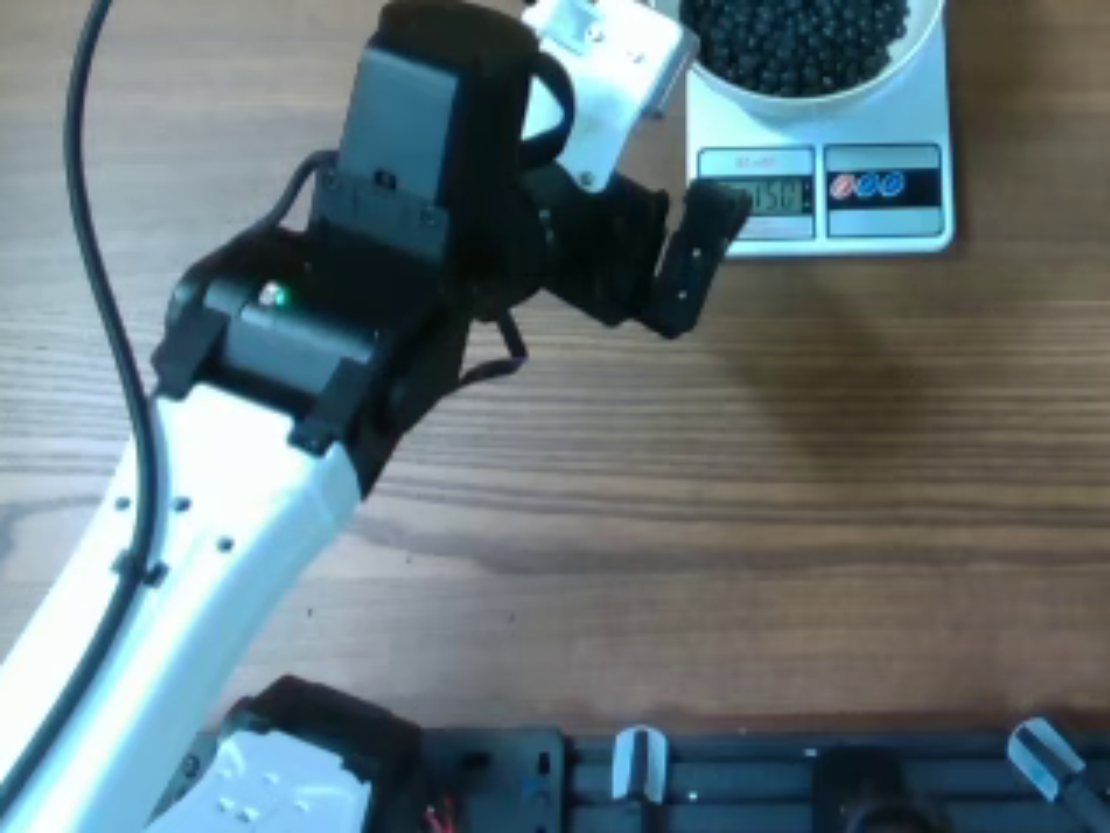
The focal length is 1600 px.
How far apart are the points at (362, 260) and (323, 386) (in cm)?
7.1
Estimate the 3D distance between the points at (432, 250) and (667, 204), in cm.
12.7
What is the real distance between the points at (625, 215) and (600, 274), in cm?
3.0
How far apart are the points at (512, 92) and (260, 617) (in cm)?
19.1
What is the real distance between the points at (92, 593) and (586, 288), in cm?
25.5
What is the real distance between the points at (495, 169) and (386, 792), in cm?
30.4
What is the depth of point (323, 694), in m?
0.716
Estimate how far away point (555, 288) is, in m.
0.681
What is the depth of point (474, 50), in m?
0.548
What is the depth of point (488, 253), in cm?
59.8
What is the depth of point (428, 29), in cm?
55.5
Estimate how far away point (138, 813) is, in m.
0.456
